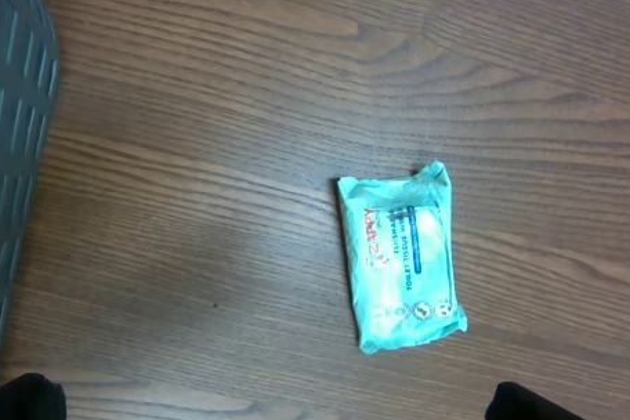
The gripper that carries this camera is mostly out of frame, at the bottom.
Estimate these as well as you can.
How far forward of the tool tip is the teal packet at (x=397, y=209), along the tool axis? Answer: Only counting the approach direction, the teal packet at (x=397, y=209) is forward of the fingertip plane by 8.6 in.
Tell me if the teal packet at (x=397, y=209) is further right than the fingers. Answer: Yes
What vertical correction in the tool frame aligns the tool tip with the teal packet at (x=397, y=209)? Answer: The TCP, moving up or down in the end effector's frame to center on the teal packet at (x=397, y=209), needs to go 1.7 in down.
